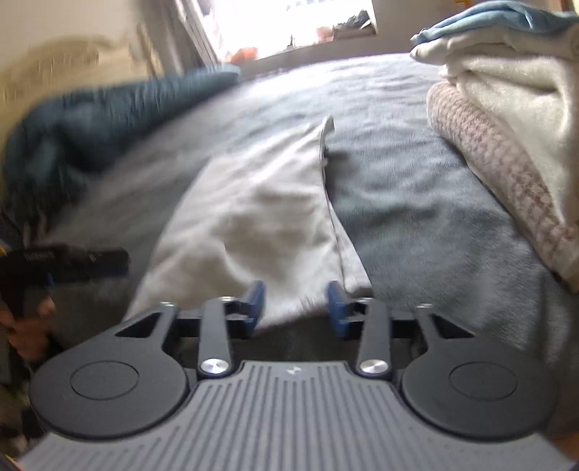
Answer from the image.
Q1. depth check: pixel (329, 408) vs pixel (349, 182), which is farther
A1. Pixel (349, 182)

Q2. I'm wondering how far pixel (329, 408) is from pixel (283, 171). I need it in cm.
A2. Roughly 28.7 cm

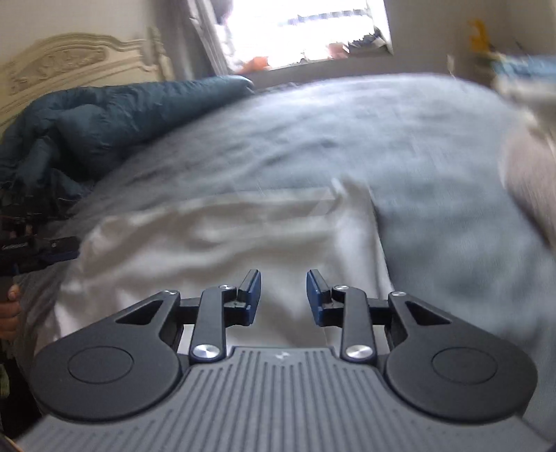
Q3. depth check: pixel (187, 82) vs pixel (273, 60), which is farther
A3. Pixel (273, 60)

Q4. I'm wondering how far pixel (273, 60) is from pixel (256, 168). I need it in cm.
A4. Roughly 231.2 cm

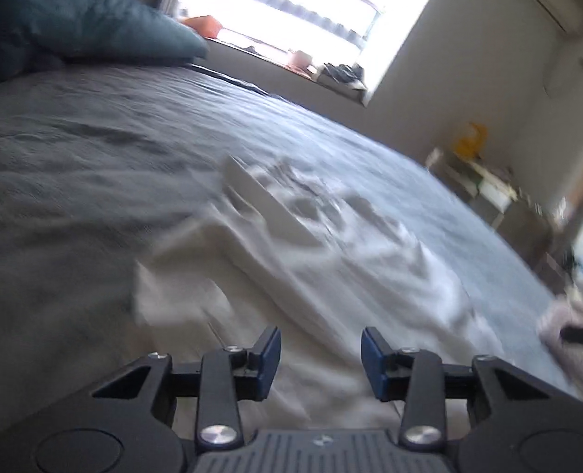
Q5. depth check: pixel (197, 280) vs pixel (374, 296), which is farther
A5. Pixel (374, 296)

Q6. I'm wondering how far pixel (258, 35) is from pixel (374, 296). I need it in cm.
A6. Roughly 283.1 cm

